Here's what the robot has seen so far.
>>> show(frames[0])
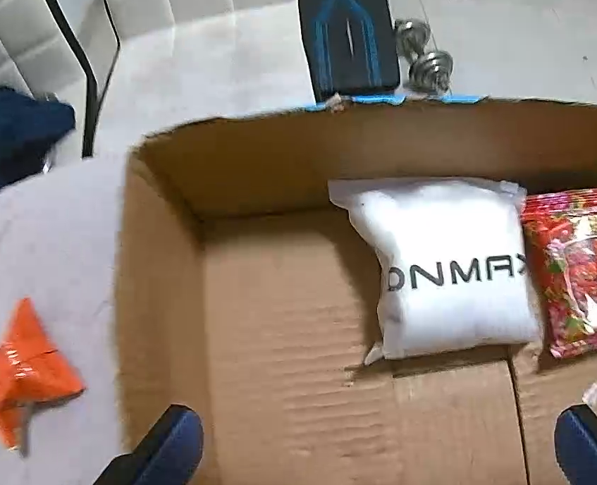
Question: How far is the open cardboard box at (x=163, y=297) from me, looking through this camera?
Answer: 22.3 centimetres

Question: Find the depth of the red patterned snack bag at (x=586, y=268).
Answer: 23.3 centimetres

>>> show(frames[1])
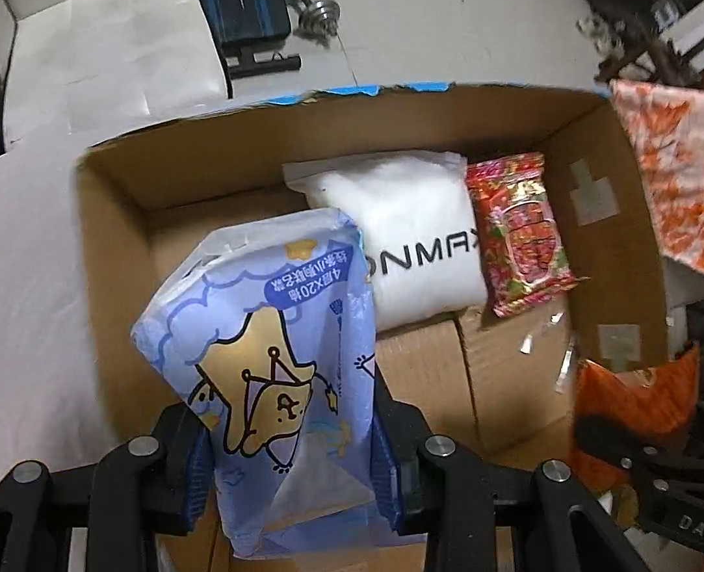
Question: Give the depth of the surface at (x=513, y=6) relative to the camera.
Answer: 136.0 centimetres

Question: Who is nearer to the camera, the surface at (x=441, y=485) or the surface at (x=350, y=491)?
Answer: the surface at (x=441, y=485)

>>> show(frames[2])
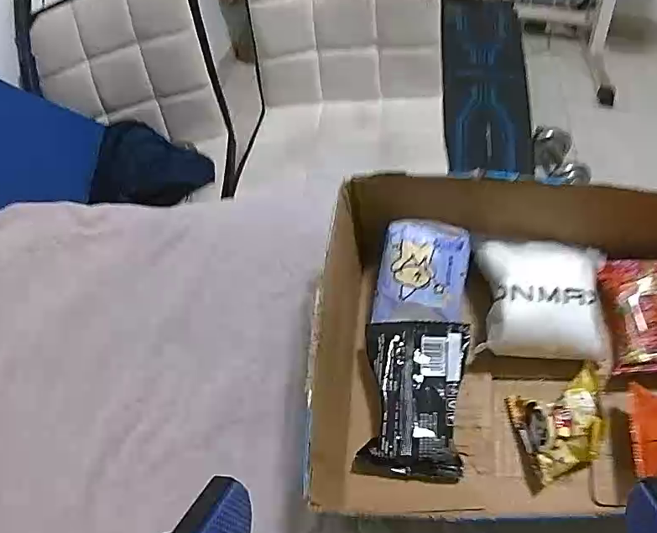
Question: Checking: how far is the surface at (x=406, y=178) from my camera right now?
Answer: 39.4 centimetres

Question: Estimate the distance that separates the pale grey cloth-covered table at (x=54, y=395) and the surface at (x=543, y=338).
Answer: 46.8 centimetres

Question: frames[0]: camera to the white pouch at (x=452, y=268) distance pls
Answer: 21.9 centimetres

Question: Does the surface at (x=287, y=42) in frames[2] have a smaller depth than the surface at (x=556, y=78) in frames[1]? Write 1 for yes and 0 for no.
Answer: 1

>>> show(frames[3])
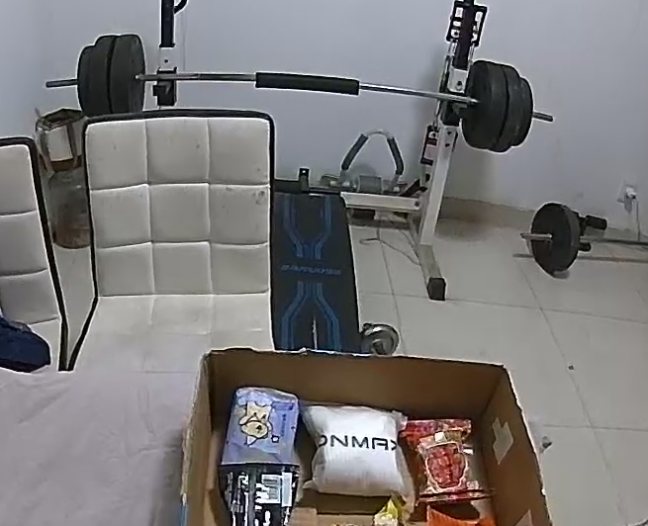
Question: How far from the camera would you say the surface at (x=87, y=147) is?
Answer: 116.1 centimetres

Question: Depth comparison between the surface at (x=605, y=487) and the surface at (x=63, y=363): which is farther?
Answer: the surface at (x=605, y=487)

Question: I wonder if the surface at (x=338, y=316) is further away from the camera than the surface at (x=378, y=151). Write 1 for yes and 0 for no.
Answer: 0

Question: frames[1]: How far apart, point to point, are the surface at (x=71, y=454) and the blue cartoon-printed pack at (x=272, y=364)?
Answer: 22.8 centimetres

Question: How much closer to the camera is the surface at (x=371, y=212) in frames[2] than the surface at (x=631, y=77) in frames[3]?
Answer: 186.1 centimetres

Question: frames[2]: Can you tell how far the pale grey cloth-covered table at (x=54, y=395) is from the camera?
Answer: 46.8 centimetres

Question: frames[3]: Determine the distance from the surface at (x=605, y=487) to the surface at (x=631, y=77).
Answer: 170.4 centimetres

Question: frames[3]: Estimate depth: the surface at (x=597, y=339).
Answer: 212.0 centimetres

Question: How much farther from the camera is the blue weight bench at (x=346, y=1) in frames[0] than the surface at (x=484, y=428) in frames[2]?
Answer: 79.5 centimetres

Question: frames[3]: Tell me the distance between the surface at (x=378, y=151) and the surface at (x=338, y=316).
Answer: 88.4 centimetres

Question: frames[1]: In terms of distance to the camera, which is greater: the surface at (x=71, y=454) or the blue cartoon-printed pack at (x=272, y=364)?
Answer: the surface at (x=71, y=454)

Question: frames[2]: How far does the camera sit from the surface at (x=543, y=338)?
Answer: 37.3 centimetres

